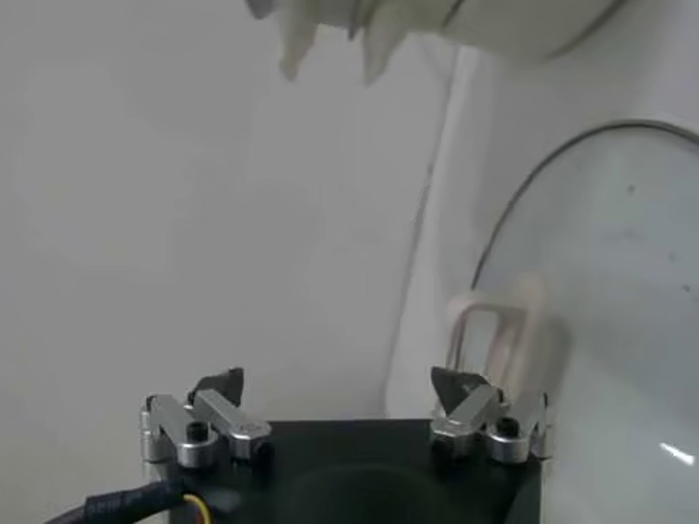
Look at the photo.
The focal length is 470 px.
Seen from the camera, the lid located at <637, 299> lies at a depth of 22.7 centimeters.
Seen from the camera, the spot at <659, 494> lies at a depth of 19.6 centimeters.
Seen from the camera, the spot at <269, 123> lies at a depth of 61.8 centimeters.
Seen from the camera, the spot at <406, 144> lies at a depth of 63.5 centimeters.
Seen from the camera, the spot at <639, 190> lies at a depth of 23.8 centimeters.
